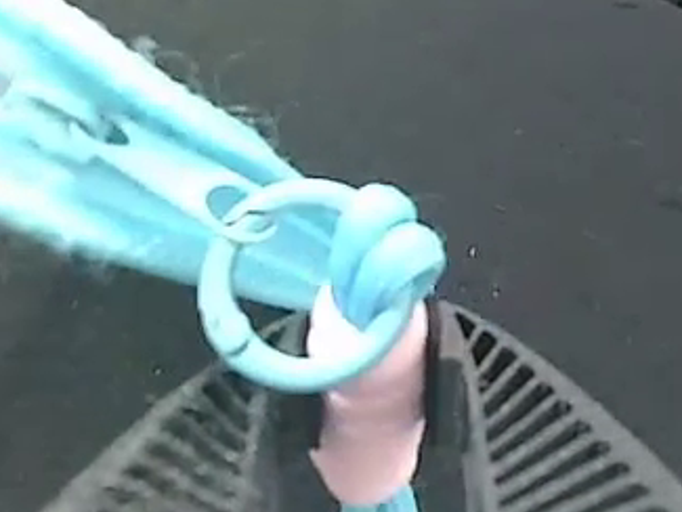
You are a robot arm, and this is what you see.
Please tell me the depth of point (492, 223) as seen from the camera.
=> 12.2 in
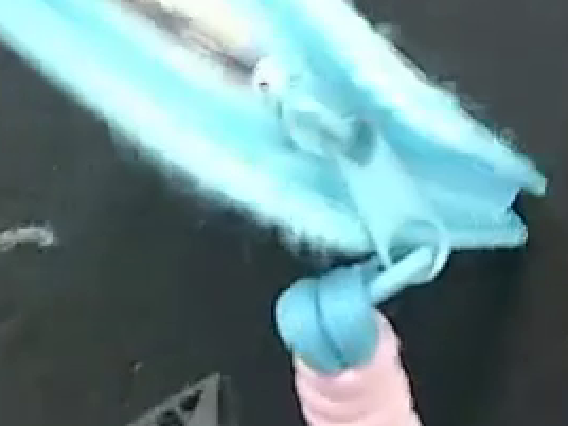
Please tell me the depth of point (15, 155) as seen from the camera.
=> 11.6 in
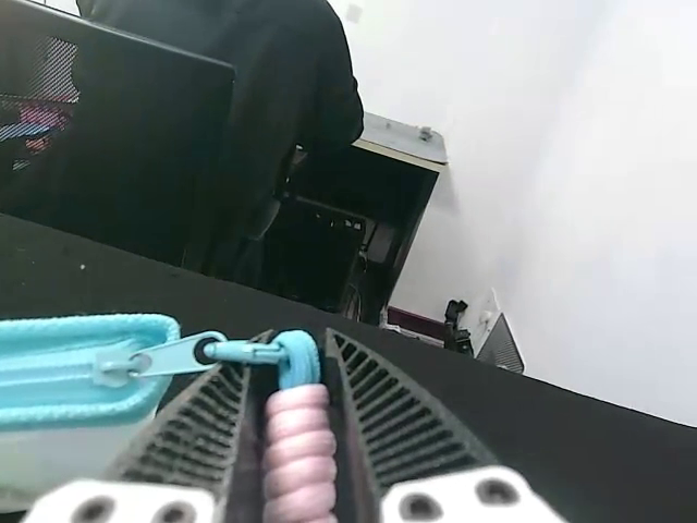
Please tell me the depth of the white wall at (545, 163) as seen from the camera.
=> 65.2 in
